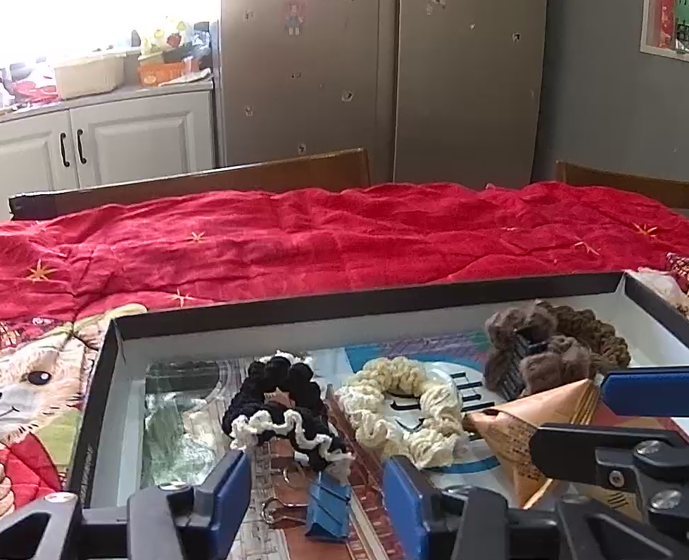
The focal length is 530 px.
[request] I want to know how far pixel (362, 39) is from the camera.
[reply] 123.6 cm
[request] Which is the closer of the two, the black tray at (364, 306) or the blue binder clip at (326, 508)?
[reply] the blue binder clip
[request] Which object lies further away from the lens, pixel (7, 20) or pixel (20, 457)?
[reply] pixel (7, 20)
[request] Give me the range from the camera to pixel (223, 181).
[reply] 64.7 cm
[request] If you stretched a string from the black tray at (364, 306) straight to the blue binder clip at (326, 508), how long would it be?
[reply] 12.5 cm
